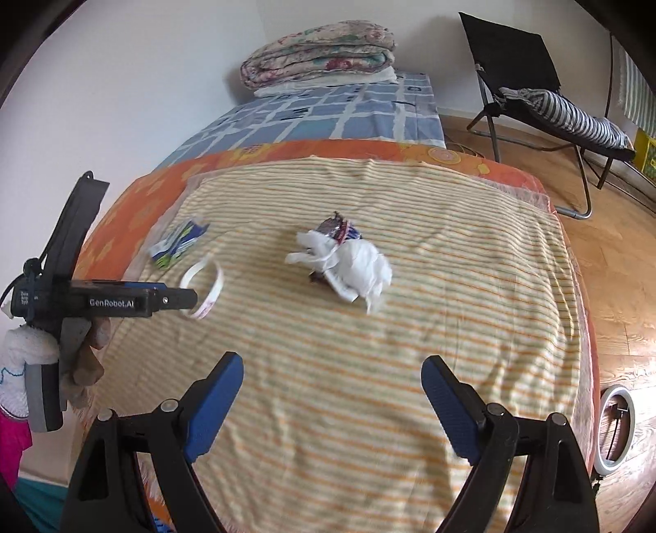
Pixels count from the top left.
Is the dark wrapper at pixel <333, 226> nearer the camera than the striped yellow cloth at pixel <410, 328>, or is it the reverse?
Answer:
The closer one is the striped yellow cloth.
What's nearer the camera in this picture, the orange flowered sheet at pixel <135, 217> or the spot at pixel <481, 136>?
Answer:
That's the orange flowered sheet at pixel <135, 217>.
Distance from the orange flowered sheet at pixel <135, 217> to the dark wrapper at pixel <333, 226> in centimeters?
Answer:
Just about 53 cm.
